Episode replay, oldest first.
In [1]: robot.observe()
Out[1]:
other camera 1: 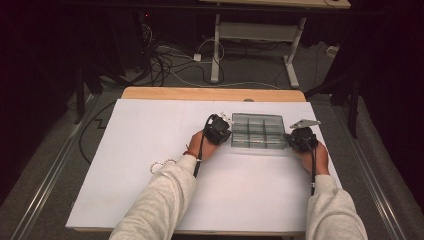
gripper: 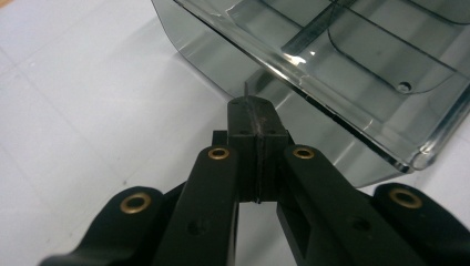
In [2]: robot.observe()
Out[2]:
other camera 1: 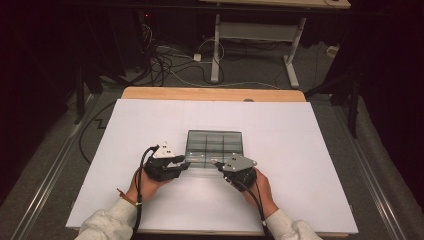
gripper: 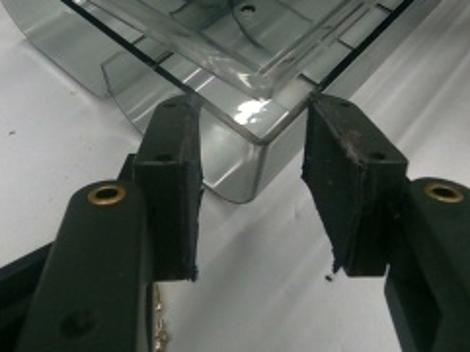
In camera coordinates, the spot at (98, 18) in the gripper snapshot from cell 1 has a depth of 6.0 inches.
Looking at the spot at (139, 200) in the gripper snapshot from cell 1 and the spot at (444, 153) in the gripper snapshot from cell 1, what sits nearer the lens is the spot at (139, 200) in the gripper snapshot from cell 1.
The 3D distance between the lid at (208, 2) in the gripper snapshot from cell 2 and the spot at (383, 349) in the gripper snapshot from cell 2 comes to 5.8 inches.
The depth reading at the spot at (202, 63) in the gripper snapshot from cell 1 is 5.4 inches.
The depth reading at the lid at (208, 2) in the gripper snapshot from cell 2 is 7.0 inches.
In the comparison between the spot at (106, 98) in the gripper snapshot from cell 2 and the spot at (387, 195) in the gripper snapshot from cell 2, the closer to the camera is the spot at (387, 195) in the gripper snapshot from cell 2.
